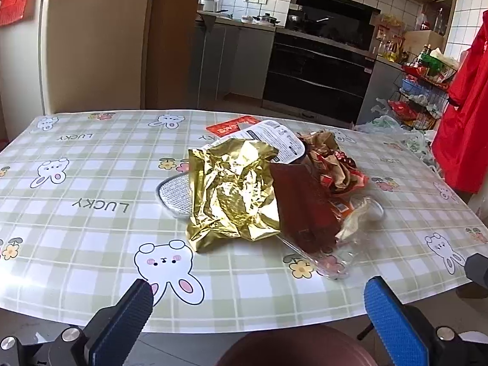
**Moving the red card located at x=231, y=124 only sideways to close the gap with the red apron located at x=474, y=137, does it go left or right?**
right

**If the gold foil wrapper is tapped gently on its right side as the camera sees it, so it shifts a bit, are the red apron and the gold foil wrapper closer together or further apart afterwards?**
further apart

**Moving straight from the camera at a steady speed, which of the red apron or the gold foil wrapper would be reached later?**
the red apron

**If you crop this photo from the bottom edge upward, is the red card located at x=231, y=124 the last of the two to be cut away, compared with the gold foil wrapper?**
yes

